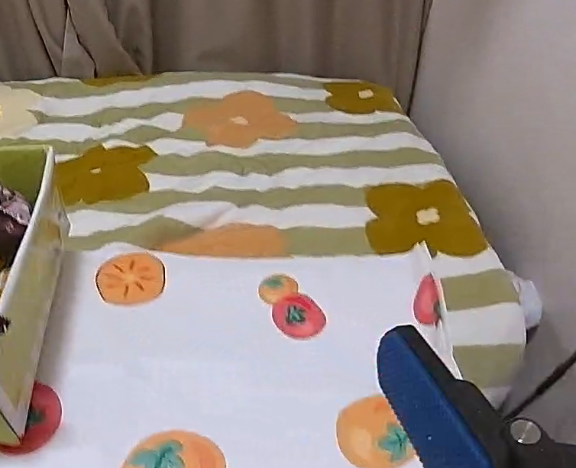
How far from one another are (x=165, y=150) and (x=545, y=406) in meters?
0.969

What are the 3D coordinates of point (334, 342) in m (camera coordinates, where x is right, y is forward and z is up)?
(0.049, 0.454, -0.106)

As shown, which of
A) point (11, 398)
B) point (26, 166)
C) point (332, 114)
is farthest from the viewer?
point (332, 114)

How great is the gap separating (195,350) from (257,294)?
0.095 meters

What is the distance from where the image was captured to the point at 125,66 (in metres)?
1.268

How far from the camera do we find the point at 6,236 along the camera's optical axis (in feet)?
1.259

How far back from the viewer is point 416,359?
10.7 cm

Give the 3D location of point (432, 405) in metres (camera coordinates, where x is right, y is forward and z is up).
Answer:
(0.034, 0.096, -0.037)

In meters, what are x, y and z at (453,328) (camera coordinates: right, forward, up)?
(0.262, 0.692, -0.147)

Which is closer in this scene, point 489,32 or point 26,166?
point 26,166

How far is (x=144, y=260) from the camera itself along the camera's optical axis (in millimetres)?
501

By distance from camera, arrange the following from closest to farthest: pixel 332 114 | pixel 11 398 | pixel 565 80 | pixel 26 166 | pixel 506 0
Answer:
pixel 11 398 < pixel 26 166 < pixel 565 80 < pixel 506 0 < pixel 332 114

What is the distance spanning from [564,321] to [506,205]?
12.27 inches

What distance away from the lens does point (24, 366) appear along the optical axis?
32.9 centimetres

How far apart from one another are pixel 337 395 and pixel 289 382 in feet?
0.152

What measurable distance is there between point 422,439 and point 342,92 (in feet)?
4.081

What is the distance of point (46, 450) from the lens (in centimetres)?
32.5

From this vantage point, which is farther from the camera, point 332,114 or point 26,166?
point 332,114

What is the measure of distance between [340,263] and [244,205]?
37.2cm

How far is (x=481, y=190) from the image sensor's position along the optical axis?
1.098 metres

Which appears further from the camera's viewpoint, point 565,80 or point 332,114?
point 332,114

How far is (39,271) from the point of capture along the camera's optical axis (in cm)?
37.1

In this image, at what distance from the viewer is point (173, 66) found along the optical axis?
1371 millimetres
